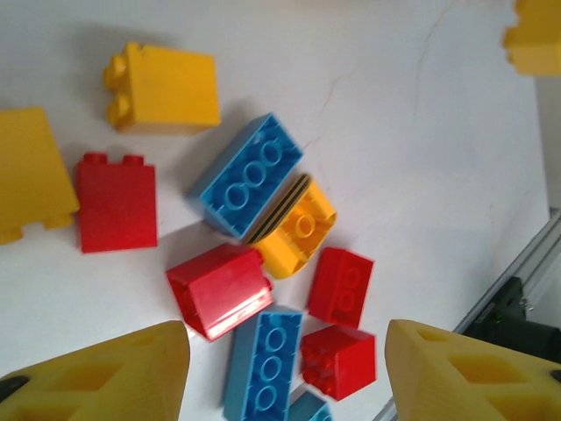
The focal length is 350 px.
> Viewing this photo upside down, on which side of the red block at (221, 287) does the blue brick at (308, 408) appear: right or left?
left
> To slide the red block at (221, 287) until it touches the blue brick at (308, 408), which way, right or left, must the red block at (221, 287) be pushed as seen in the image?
right
